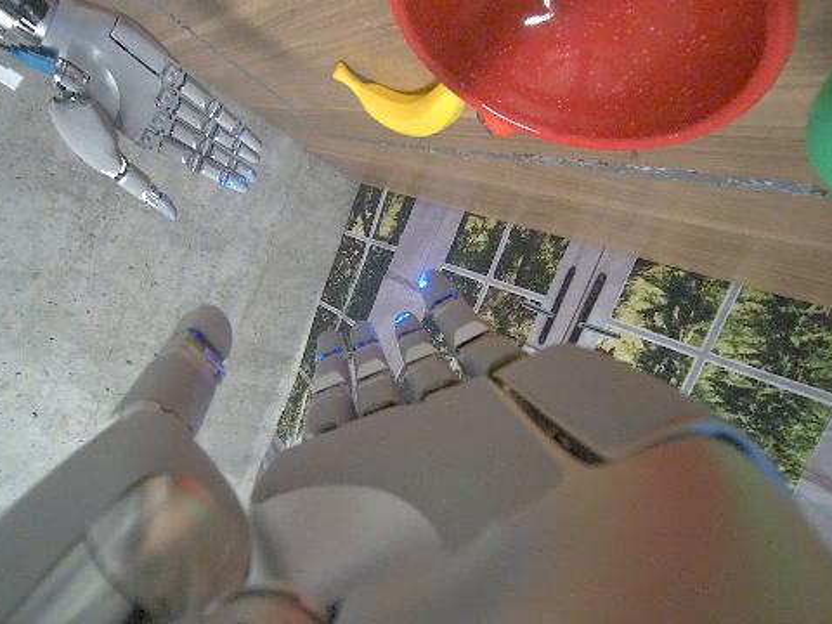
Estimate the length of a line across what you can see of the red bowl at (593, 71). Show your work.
Real span ≈ 15.4 cm
Edge pixels: (434, 75), (777, 75)
Span in the image = 777 - 434 = 343 px
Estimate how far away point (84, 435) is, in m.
0.864
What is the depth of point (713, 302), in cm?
49.2
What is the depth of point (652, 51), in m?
0.193
